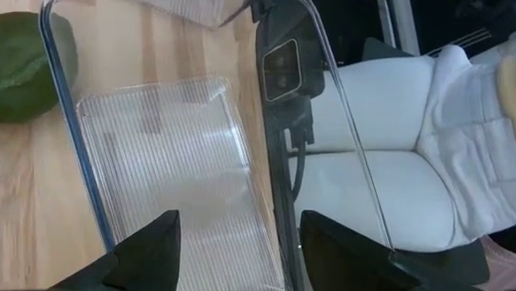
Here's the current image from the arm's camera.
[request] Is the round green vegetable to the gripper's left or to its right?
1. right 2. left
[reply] 2
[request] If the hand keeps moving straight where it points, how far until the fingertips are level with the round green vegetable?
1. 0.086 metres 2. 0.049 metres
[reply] 1
